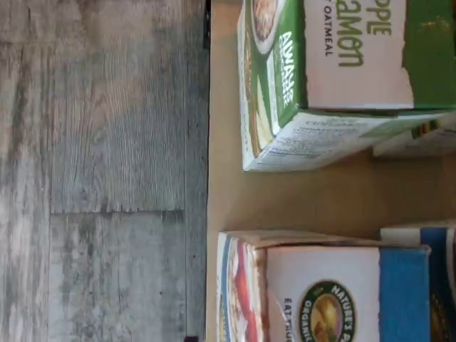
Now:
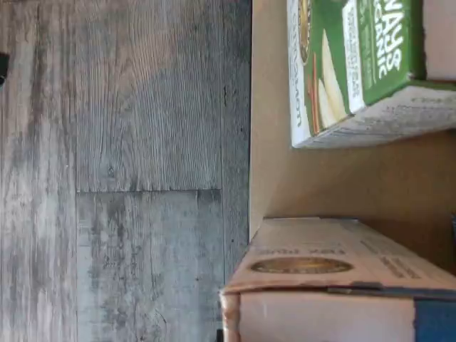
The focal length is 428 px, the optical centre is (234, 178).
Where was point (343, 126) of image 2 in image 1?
[273, 146]
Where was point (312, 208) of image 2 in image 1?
[260, 222]
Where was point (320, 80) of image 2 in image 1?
[257, 112]
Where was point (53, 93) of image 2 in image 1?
[33, 124]
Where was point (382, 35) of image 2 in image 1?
[284, 80]
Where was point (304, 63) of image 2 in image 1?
[248, 100]
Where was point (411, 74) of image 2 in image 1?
[298, 104]
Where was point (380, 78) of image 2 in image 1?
[284, 108]
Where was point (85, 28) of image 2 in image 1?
[64, 68]
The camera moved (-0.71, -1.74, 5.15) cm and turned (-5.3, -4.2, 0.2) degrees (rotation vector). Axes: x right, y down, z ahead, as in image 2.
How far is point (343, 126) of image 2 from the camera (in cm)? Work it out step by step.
Match in image 1: (273, 146)
Lens distortion: small
Without the rotation = (273, 146) rotated by (5.3, 4.2, -0.2) degrees = (305, 105)
Disparity in x = 305 - 343 = -38 px
Pixels from centre = 305 - 234 = 71 px
Depth = (focal length * move right - pixels from centre * move ahead) / disparity = (428 * (-0.71) - 71 * 5.15) / (-38) = (-303.88 - 365.65) / (-38) = -669.53 / (-38) = 17.6 cm
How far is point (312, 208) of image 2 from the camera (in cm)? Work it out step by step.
Match in image 1: (260, 222)
Lens distortion: small
Without the rotation = (260, 222) rotated by (5.3, 4.2, -0.2) degrees = (292, 182)
Disparity in y = 182 - 208 = -26 px
Pixels from centre = 182 - 178 = 4 px
Depth = (focal length * move down - pixels from centre * move ahead) / disparity = (428 * (-1.74) - 4 * 5.15) / (-26) = (-744.72 - 20.6) / (-26) = -765.32 / (-26) = 29.4 cm
